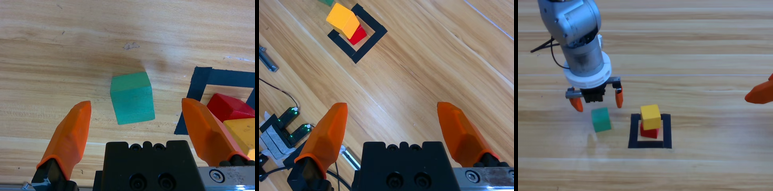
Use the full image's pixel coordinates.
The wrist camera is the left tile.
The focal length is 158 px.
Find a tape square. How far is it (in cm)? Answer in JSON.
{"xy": [199, 95], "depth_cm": 19.9}
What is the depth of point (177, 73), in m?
0.184
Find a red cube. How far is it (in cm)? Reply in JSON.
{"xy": [229, 109], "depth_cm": 17.0}
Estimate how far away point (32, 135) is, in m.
0.226
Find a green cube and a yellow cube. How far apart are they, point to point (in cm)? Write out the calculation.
Green cube: at (132, 97), depth ≈ 15.2 cm
Yellow cube: at (241, 135), depth ≈ 14.7 cm
Difference across the image ≈ 10.9 cm
Depth difference = 15.2 − 14.7 = 0.5 cm
Distance = √(difference across the image² + depth difference²) = √(10.9² + 0.5²) = 10.9 cm
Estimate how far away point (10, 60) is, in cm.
17.3
